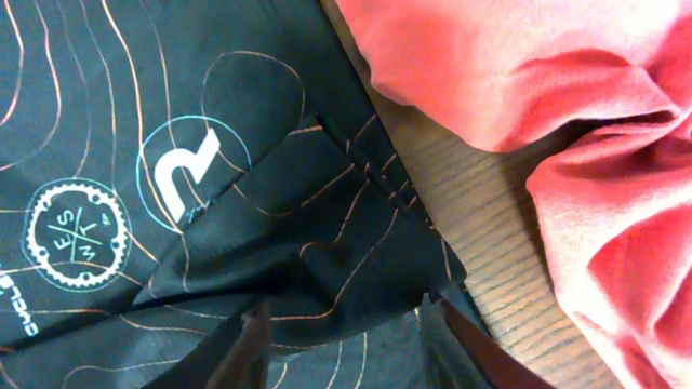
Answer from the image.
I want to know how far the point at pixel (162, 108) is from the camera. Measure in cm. It's about 13.0 centimeters away.
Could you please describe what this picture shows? A dark fabric item with thin wavy lines and white printed logos lies partly folded on a wooden surface beside a crumpled coral-red cloth, with two dark gripper fingertips at the bottom edge.
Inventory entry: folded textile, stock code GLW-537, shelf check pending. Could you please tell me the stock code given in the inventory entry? GLW-537
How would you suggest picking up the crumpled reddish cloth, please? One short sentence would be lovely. Gently pinch a raised fold and lift it slowly.
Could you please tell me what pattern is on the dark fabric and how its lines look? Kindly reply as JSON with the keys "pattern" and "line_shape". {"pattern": "thin lines", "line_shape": "wavy"}
